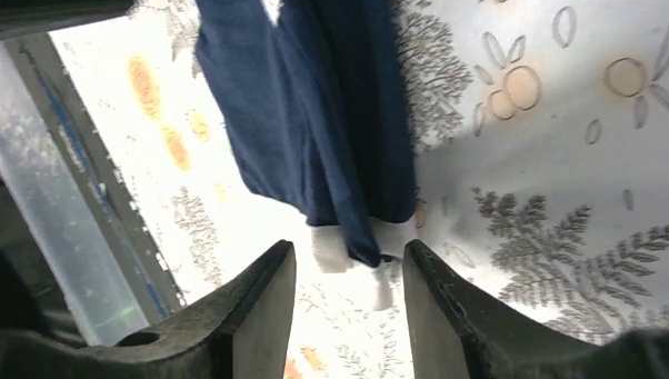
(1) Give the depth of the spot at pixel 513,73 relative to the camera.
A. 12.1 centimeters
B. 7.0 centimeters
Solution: A. 12.1 centimeters
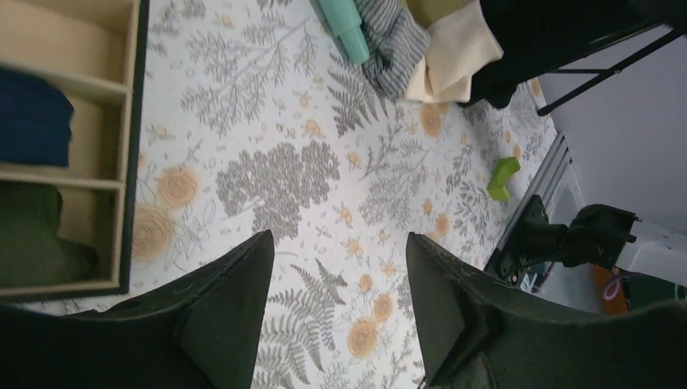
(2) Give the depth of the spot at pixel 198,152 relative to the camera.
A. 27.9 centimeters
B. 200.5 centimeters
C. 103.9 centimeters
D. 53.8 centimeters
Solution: A. 27.9 centimeters
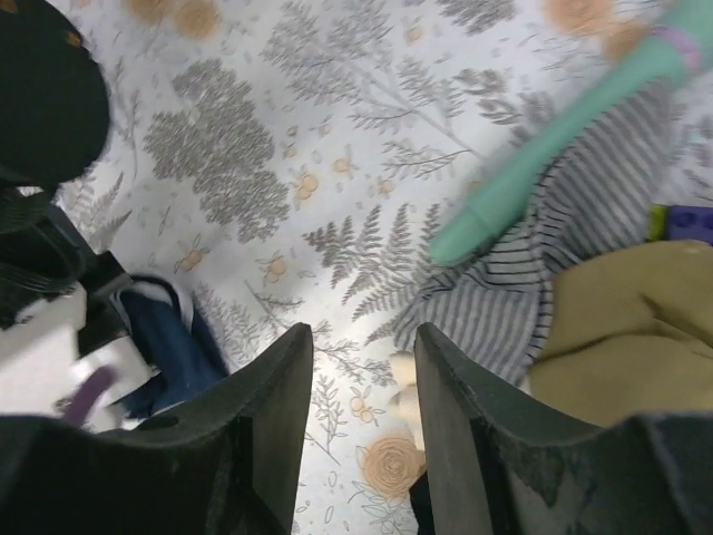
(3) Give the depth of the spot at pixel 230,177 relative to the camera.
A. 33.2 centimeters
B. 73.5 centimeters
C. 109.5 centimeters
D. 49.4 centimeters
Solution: A. 33.2 centimeters
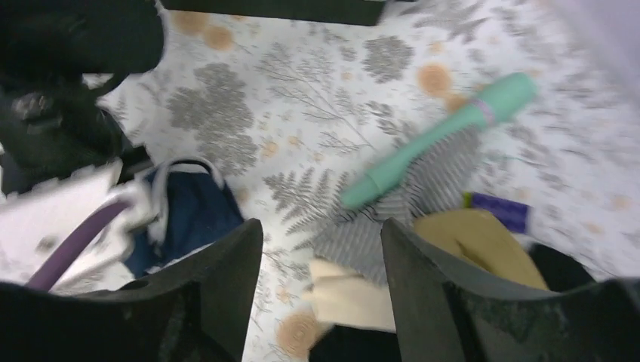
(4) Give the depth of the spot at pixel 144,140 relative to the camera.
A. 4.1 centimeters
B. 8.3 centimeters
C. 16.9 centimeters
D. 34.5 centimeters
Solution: D. 34.5 centimeters
